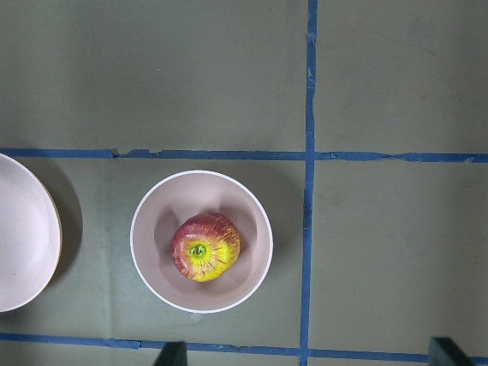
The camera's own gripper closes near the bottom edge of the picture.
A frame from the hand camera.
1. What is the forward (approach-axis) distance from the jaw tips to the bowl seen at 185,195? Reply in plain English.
0.306m in the pointing direction.
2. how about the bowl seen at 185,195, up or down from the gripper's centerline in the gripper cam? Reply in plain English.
Up.
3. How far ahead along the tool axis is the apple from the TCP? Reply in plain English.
0.242m in the pointing direction.
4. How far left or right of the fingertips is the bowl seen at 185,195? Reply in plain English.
0.118m left to line up with the bowl seen at 185,195.
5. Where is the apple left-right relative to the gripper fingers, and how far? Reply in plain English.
Roughly 0.083m left.
